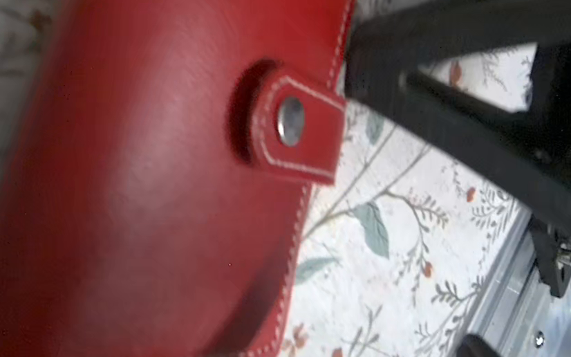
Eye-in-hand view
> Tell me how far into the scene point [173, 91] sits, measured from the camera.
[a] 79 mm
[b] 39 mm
a
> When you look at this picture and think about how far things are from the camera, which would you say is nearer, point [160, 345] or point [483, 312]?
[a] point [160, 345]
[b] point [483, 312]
a
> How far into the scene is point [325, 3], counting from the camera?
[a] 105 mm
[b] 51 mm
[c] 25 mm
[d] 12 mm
a
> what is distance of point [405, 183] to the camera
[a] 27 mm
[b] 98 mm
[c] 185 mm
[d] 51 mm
c
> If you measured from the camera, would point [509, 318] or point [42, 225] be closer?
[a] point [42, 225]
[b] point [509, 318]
a
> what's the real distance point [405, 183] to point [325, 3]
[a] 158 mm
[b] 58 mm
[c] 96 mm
c
